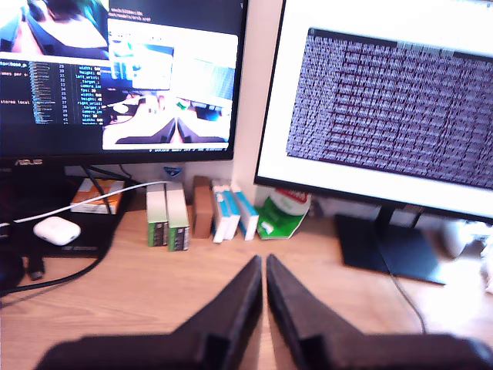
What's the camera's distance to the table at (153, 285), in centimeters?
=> 51 cm
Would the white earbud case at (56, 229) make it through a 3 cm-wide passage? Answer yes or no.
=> No
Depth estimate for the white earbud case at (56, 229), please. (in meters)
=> 0.54 m
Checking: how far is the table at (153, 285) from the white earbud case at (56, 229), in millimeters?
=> 181 mm
